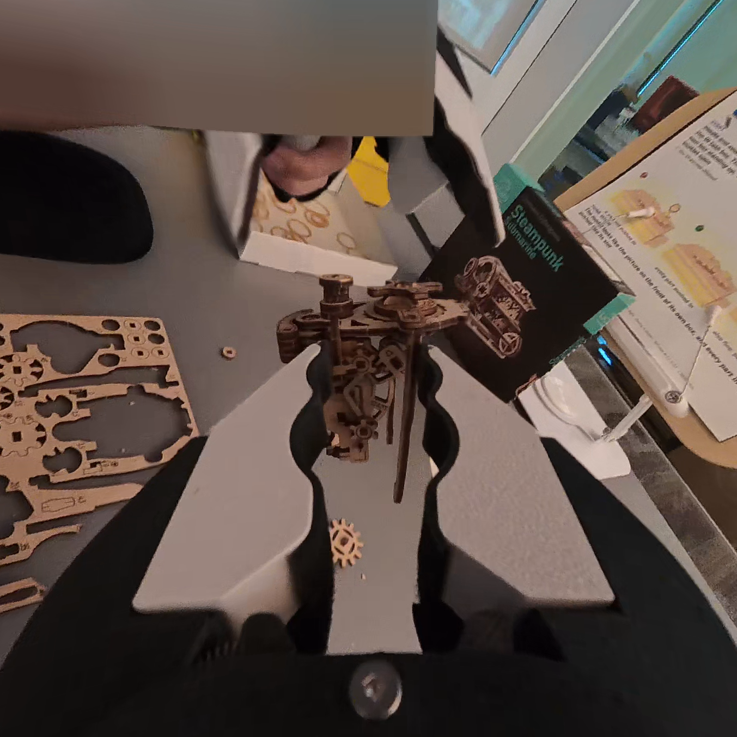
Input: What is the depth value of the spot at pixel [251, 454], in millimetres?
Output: 90 mm
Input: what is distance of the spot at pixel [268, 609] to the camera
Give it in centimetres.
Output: 6.7 cm
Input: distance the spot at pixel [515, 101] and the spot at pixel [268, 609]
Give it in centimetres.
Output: 386.7 cm
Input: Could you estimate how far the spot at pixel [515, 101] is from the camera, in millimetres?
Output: 3218 mm
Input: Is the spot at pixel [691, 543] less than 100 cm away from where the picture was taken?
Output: no
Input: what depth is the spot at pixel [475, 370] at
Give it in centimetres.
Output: 48.5 cm
